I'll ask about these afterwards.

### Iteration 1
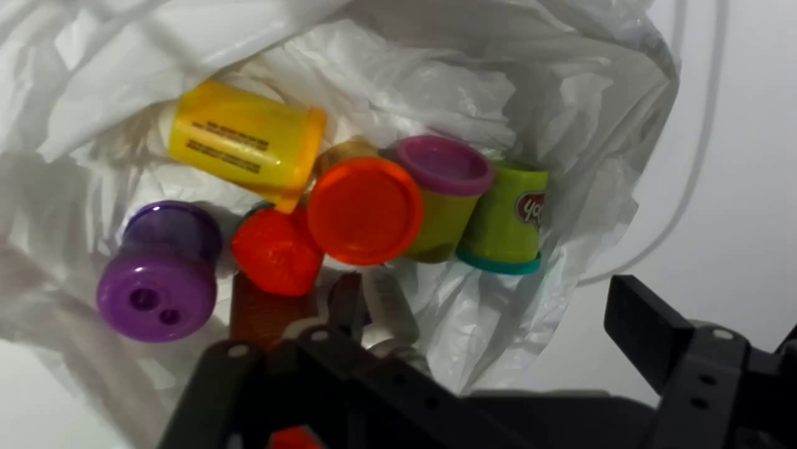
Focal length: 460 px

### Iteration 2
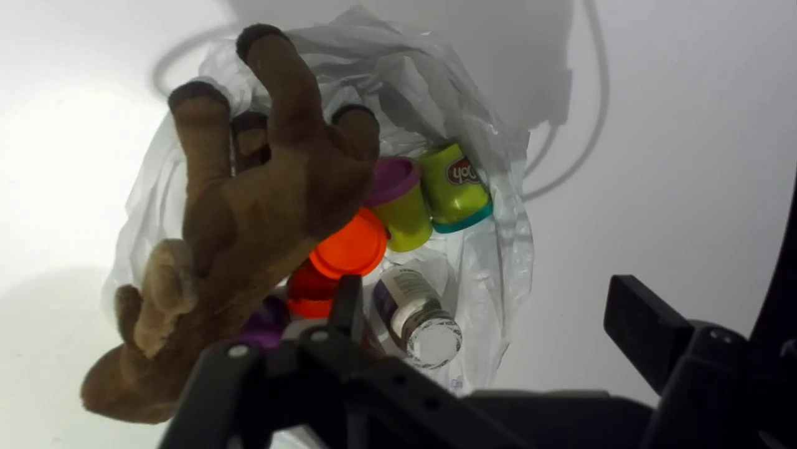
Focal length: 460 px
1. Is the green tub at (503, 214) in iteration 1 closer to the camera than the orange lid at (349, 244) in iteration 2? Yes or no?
yes
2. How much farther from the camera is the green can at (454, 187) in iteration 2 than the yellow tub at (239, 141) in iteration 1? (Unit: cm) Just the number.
13.2
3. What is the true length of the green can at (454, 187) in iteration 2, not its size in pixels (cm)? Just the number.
5.8
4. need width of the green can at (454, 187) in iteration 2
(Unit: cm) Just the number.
4.1
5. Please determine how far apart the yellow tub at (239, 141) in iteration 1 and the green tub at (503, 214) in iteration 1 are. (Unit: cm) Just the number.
13.1
